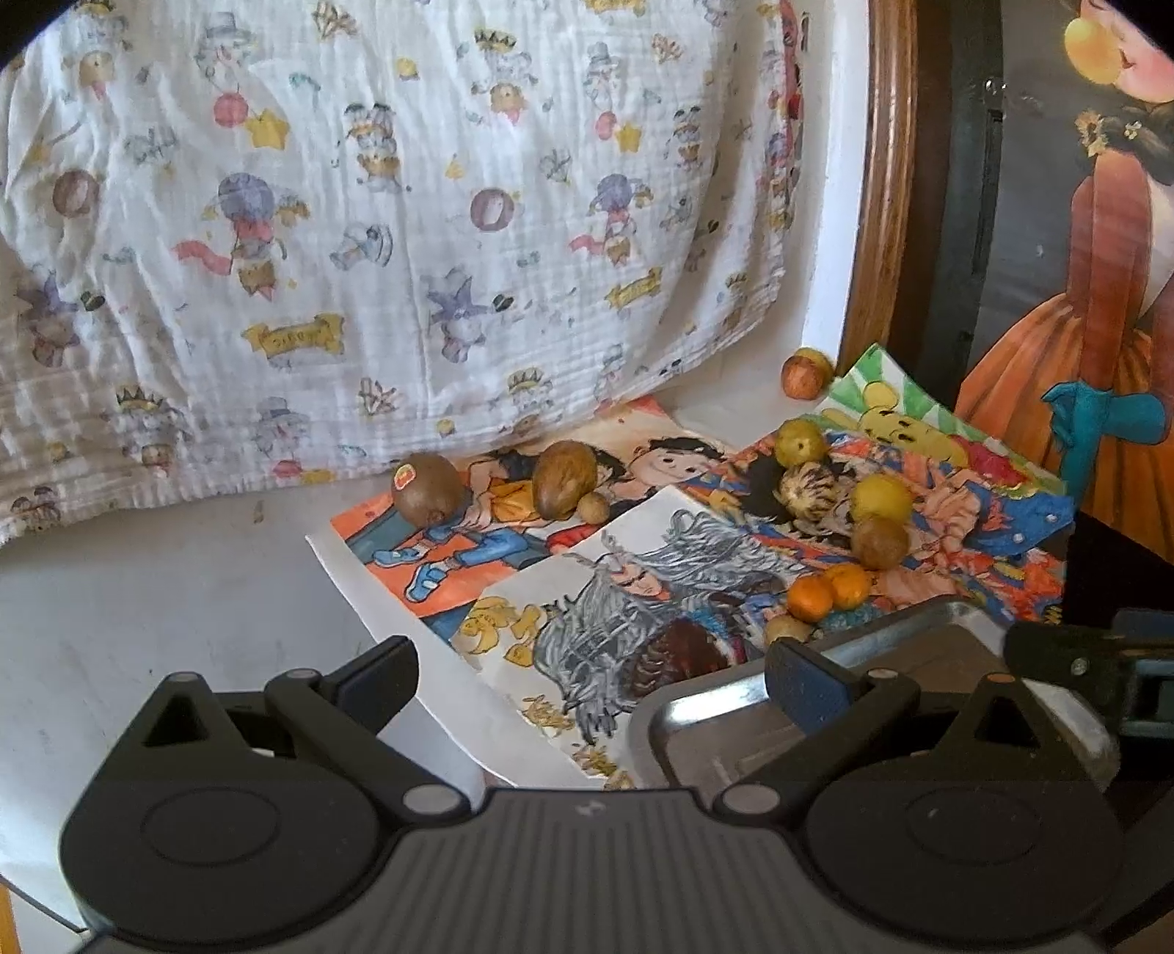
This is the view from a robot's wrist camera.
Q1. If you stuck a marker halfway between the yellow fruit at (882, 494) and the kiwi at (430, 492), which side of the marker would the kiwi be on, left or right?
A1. Left.

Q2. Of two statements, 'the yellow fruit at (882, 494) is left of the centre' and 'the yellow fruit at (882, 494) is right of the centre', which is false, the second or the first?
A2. The first.

